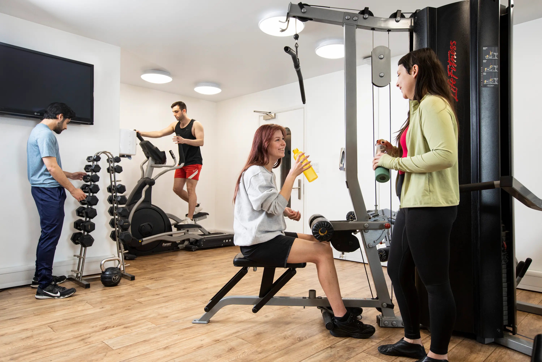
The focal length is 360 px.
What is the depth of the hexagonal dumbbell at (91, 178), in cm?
297.3
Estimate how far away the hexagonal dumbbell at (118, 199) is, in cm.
320.3
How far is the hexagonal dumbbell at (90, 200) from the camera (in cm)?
293.0
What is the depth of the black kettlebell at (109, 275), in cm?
288.1
